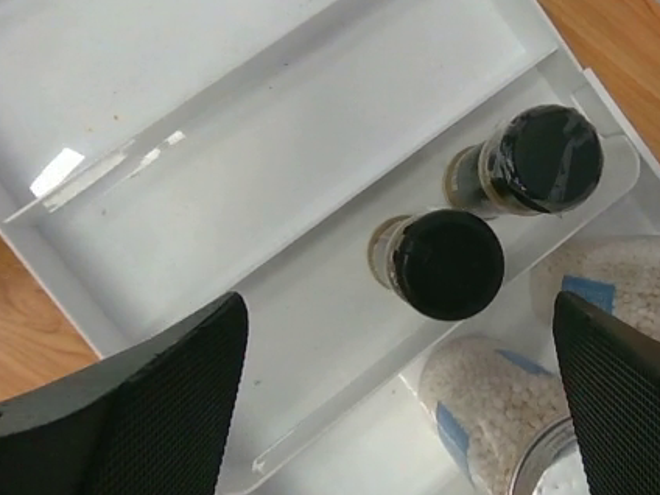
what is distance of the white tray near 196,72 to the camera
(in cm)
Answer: 30.3 centimeters
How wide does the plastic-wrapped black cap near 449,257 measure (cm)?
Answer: 4.0 centimeters
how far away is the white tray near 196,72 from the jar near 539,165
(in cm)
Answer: 18.3 centimeters
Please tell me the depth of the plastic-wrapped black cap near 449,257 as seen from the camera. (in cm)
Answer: 21.8 centimeters
